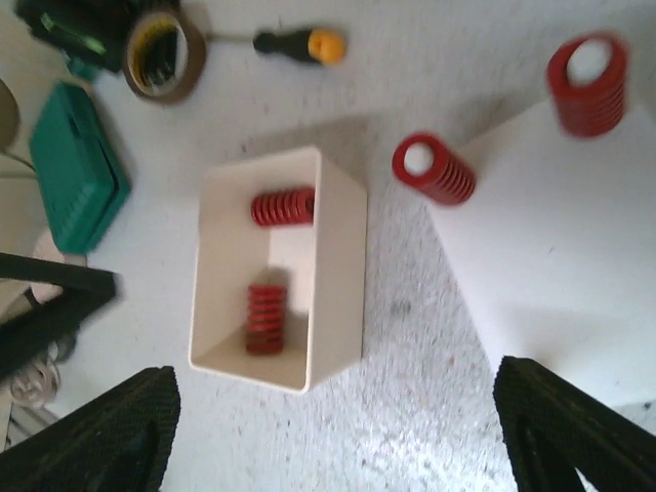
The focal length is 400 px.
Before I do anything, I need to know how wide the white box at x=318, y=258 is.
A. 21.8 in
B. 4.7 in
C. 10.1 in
B
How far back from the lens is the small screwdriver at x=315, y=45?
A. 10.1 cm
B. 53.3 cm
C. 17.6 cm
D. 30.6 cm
D
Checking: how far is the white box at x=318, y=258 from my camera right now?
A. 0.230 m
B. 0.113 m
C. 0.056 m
A
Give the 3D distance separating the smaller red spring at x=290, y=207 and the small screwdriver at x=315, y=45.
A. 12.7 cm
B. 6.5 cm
A
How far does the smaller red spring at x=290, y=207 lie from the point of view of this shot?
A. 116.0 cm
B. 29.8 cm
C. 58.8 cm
B
